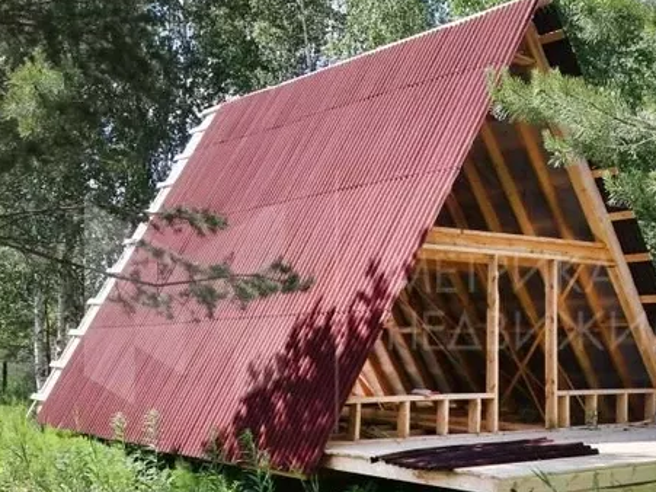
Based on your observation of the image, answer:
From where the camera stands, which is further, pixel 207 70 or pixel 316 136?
pixel 207 70

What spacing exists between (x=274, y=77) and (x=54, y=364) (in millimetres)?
11846

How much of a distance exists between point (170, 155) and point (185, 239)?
12506 mm

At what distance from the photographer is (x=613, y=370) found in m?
10.9

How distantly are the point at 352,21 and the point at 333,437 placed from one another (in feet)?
47.0

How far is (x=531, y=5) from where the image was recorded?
9097 millimetres

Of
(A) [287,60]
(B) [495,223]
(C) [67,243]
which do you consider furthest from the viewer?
(A) [287,60]

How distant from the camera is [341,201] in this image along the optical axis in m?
9.53

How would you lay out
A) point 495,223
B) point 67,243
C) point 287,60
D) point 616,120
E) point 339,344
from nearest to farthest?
point 616,120
point 339,344
point 495,223
point 67,243
point 287,60

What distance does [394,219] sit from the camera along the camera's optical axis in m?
8.57

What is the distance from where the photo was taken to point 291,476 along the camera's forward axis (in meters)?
8.27

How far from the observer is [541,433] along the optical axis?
9.71 m

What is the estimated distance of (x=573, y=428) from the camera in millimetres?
10281

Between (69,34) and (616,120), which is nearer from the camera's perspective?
(616,120)

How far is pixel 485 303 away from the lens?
1089 centimetres

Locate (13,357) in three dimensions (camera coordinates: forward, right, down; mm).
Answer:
(31047, -9128, 3307)

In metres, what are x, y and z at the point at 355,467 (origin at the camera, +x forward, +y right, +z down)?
(7.86, 0.22, 1.73)

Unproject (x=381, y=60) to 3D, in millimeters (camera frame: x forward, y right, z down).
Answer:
(11021, 592, -1984)

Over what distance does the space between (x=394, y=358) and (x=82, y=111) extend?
489 cm

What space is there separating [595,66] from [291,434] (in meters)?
12.4

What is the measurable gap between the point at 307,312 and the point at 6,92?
3.08 metres

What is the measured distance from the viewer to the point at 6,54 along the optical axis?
31.3 ft
